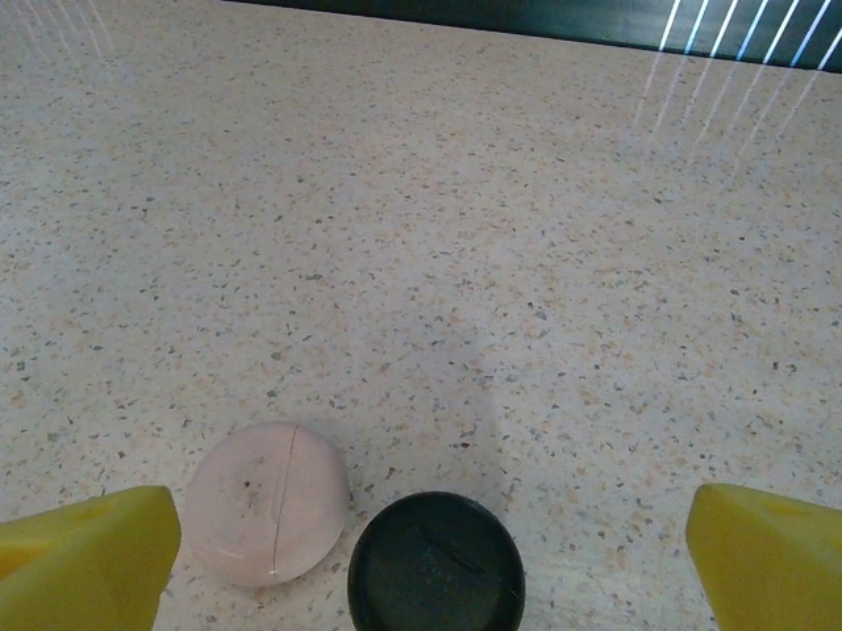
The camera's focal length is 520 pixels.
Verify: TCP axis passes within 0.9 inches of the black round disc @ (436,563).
no
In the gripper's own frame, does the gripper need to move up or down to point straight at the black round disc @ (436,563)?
down
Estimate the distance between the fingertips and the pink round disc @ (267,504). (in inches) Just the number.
3.0
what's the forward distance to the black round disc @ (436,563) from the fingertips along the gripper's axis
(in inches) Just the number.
1.1
